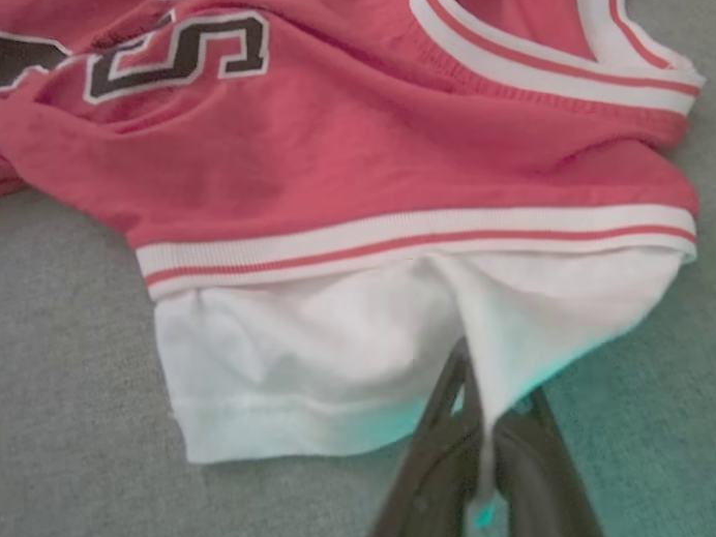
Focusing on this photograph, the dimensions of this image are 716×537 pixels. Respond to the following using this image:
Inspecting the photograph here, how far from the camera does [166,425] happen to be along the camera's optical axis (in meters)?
0.155

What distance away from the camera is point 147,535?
0.464 ft

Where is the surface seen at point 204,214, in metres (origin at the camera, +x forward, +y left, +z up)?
(0.181, 0.047, 0.017)

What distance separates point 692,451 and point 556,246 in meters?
0.070

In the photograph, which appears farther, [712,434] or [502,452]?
[712,434]

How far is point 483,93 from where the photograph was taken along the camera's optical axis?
0.587 ft

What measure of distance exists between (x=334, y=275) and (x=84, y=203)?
0.085 metres

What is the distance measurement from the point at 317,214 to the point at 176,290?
0.047 meters

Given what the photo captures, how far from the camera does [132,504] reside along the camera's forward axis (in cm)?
14.6

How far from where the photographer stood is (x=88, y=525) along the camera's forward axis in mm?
147

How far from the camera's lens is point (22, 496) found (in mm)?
154

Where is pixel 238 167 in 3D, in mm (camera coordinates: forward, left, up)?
(186, 38, 33)

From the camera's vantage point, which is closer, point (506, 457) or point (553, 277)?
point (506, 457)

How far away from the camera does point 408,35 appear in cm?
19.6

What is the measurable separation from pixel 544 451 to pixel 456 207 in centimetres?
10.4

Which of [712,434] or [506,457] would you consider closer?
[506,457]

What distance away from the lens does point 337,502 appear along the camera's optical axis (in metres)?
0.133

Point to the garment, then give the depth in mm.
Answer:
(333,133), 187 mm
